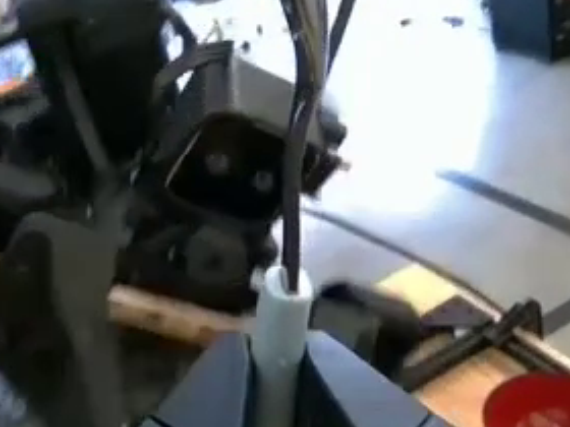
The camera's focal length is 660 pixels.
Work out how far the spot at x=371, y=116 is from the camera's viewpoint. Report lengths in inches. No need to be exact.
Approximately 137 in.

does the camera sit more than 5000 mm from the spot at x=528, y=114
nope

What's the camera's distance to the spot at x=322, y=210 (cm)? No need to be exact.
Roughly 280 cm.

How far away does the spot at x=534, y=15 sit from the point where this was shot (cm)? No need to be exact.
Close to 342 cm.

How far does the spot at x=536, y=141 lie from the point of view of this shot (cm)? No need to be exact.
The camera is 285 cm from the spot at x=536, y=141.

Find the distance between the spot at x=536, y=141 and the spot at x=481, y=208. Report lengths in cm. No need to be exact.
roughly 53 cm

